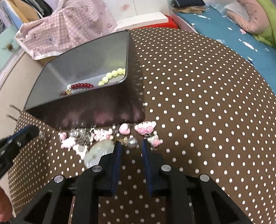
How much is the distance from the pale green jade pendant at pixel (97, 153) to pixel (35, 188)?
5.8 in
How much is the distance from pixel (149, 38) to the grey round bead at pixel (133, 142)?
8.4 in
How much is the distance from pixel (216, 139) to pixel (114, 155)?
4.1 in
How much is the distance from pixel (88, 144) to pixel (157, 57)?
6.5 in
Would you say the grey round bead at pixel (133, 142) sits under 3 in away from the camera?
no
the depth at the pale green jade pendant at pixel (97, 153)?
5.1 in
I want to know how far pixel (157, 57) is from the camera.
7.5 in
Give me the depth of pixel (88, 144).
5.6 in
